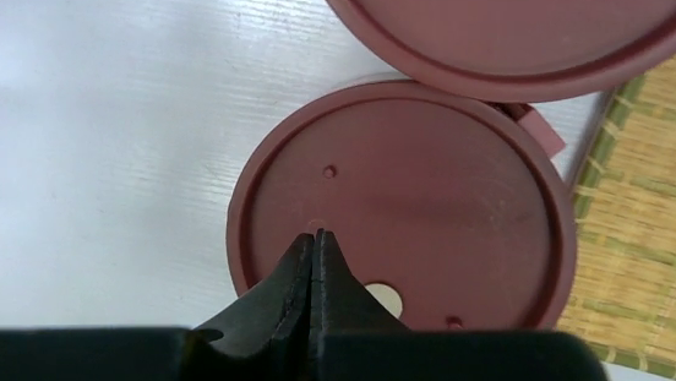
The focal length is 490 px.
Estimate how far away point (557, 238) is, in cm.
19.4
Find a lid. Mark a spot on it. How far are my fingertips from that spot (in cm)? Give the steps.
Where the fingertips would meet: at (316, 243), depth ≈ 14.9 cm
Lid: at (443, 202), depth ≈ 20.0 cm
Ahead = object depth - fingertip depth = 20.0 - 14.9 = 5.1 cm
Right of the fingertips ≈ 5.1 cm
Down from the fingertips ≈ -1.0 cm
Straight-line distance = sqrt(ahead^2 + right^2 + down^2) = sqrt(5.1^2 + 5.1^2 + (-1.0)^2) = 7.3 cm
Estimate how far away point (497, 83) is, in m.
0.151
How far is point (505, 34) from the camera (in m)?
0.152
